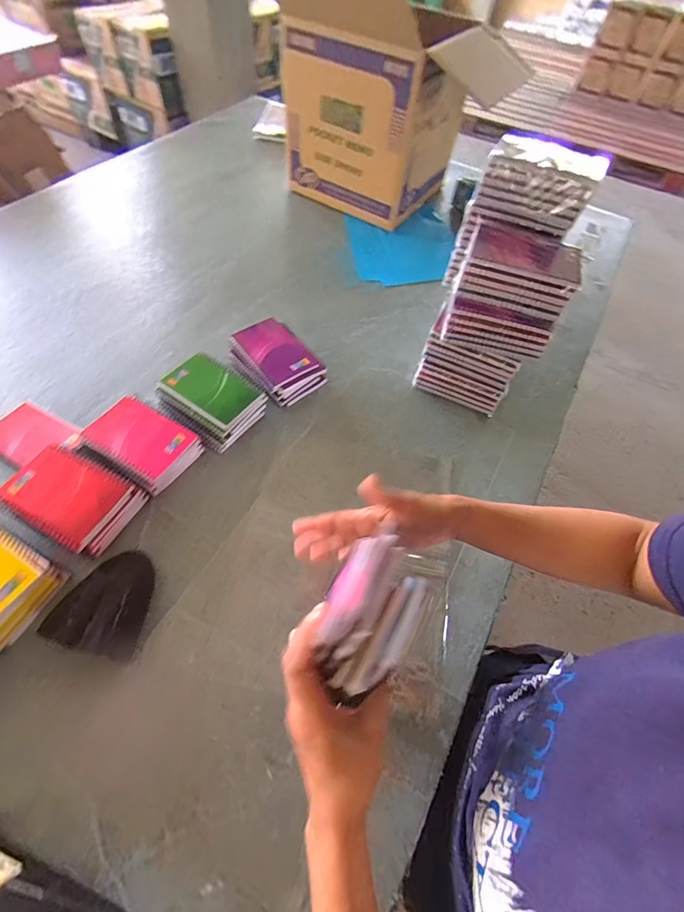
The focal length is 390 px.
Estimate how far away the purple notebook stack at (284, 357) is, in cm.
61.1
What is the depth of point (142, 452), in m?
0.50
